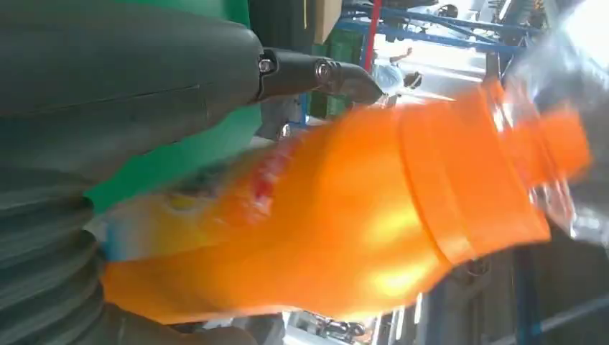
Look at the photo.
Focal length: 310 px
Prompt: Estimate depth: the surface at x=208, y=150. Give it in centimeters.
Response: About 67.9 centimeters

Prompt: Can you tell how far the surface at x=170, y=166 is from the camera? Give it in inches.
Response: About 22.4 inches

